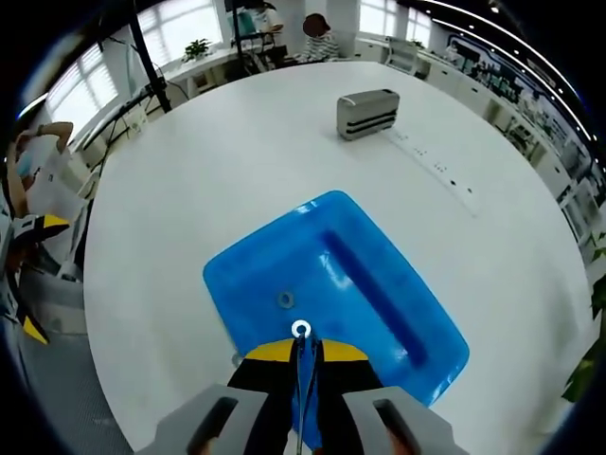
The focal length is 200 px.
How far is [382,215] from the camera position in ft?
0.65

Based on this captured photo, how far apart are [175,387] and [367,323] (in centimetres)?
19.1

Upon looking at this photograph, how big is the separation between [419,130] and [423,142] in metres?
0.04

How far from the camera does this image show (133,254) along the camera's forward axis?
19.0cm

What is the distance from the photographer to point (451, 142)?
27.3 cm

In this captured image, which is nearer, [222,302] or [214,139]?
[222,302]

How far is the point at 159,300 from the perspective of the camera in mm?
164

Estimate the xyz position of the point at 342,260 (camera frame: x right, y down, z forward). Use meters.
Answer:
(0.033, 0.015, 0.174)

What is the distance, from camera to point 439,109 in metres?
0.35

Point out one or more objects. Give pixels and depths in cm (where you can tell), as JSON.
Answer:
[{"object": "tweezers", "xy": [300, 419]}, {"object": "blue container", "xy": [379, 285], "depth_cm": 15.1}, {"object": "washer", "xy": [301, 328], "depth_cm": 14.9}]

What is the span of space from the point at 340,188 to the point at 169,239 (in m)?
0.21

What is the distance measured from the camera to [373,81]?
42.0 centimetres

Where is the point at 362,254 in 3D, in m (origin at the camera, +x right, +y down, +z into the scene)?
(0.045, 0.009, 0.155)

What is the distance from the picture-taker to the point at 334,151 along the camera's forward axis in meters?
0.25

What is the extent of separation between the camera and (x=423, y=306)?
11.3 centimetres

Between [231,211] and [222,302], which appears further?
[231,211]

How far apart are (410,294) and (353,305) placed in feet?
0.17

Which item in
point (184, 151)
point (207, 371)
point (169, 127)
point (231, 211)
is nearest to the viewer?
point (207, 371)
